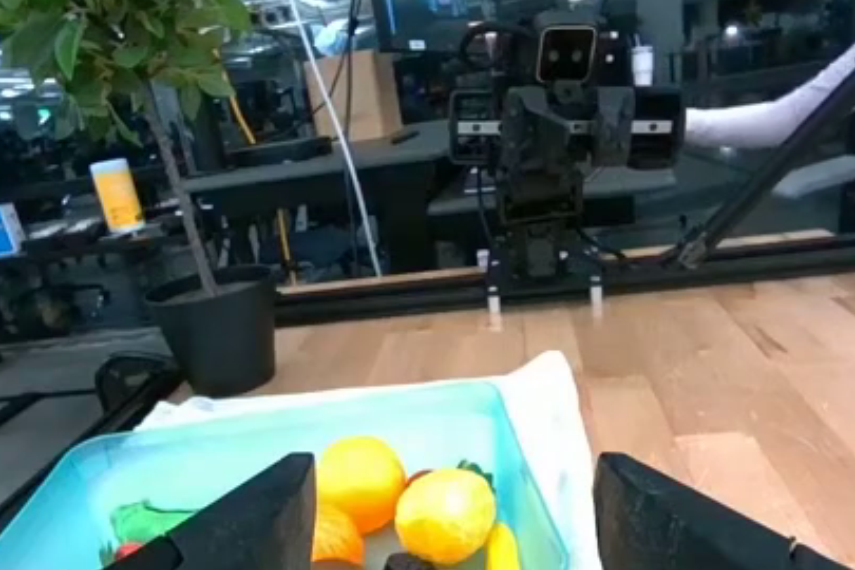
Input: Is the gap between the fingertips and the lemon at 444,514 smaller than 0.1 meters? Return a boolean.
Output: false
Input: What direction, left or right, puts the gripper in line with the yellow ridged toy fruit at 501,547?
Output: From what I can see, right.
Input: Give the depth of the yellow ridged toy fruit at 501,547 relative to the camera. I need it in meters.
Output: It's 0.320 meters away.
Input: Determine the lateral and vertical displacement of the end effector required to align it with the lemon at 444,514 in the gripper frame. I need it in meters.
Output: You'd move 0.012 meters right and 0.120 meters down.
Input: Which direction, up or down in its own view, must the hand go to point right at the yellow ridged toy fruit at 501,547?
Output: I'd say down.
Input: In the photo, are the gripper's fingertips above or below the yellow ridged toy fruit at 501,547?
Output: In the photo, the gripper's fingertips are above the yellow ridged toy fruit at 501,547.
